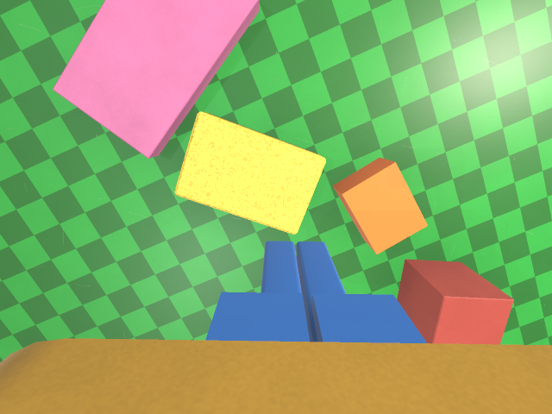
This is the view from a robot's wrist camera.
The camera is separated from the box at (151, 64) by 0.204 metres.
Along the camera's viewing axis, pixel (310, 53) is 0.229 metres out.
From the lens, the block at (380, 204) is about 0.229 metres away.
